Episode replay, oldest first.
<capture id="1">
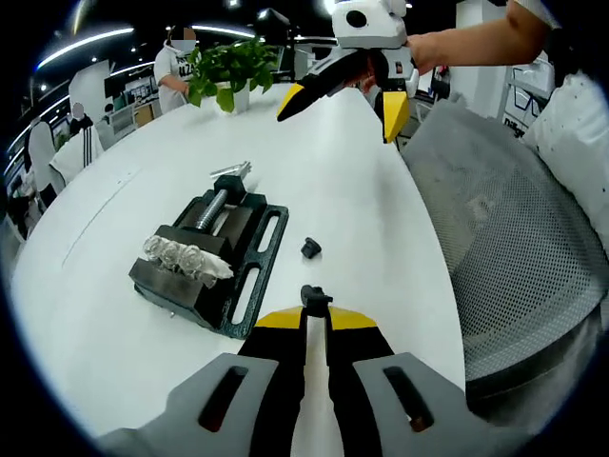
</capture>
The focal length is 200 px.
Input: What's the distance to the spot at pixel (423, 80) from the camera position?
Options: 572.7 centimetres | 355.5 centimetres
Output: 355.5 centimetres
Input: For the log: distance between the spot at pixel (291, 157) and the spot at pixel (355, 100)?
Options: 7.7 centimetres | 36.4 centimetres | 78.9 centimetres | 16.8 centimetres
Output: 78.9 centimetres
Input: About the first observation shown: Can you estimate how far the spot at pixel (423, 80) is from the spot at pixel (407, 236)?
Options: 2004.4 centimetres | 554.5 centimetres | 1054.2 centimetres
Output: 554.5 centimetres
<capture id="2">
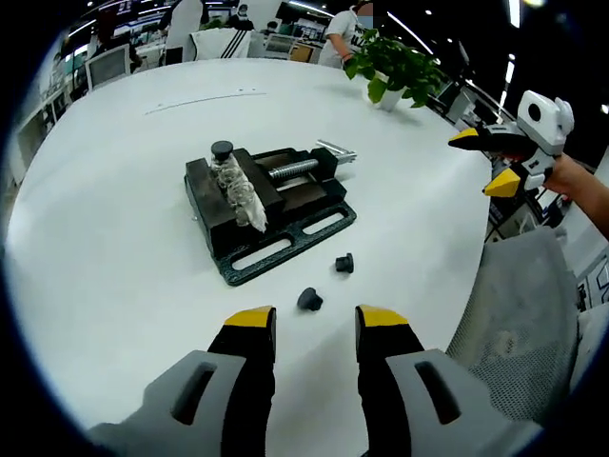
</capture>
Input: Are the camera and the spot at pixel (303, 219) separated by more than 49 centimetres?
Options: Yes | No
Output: No
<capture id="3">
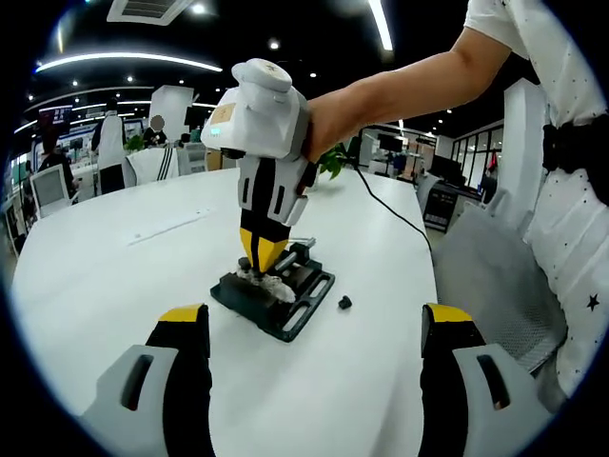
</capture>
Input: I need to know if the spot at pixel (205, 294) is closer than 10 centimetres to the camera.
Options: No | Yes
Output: No
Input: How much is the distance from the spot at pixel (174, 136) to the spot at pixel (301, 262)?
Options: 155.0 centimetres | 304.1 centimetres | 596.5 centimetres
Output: 596.5 centimetres
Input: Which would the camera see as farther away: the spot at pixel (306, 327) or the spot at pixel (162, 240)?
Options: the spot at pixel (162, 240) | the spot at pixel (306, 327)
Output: the spot at pixel (162, 240)
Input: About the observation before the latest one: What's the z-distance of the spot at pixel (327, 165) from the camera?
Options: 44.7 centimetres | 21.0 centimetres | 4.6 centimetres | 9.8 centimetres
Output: 21.0 centimetres
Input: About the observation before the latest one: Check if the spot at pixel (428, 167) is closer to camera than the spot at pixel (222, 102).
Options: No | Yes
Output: No
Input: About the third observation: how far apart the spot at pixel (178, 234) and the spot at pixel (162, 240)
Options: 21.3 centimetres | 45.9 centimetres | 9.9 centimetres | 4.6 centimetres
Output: 4.6 centimetres
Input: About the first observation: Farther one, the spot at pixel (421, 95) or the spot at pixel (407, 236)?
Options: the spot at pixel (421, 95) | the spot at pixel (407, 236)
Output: the spot at pixel (421, 95)
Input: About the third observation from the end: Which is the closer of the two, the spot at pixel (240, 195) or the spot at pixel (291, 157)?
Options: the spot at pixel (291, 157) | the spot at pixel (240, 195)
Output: the spot at pixel (240, 195)
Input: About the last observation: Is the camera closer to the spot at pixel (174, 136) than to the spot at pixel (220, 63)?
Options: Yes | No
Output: No
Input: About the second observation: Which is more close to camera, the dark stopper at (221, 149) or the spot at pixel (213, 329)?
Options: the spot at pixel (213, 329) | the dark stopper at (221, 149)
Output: the spot at pixel (213, 329)
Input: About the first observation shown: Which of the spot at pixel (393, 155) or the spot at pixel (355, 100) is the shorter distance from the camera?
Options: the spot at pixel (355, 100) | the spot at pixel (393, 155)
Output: the spot at pixel (393, 155)
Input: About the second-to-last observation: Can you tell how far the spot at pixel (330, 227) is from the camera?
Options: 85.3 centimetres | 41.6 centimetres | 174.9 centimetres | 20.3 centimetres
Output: 20.3 centimetres
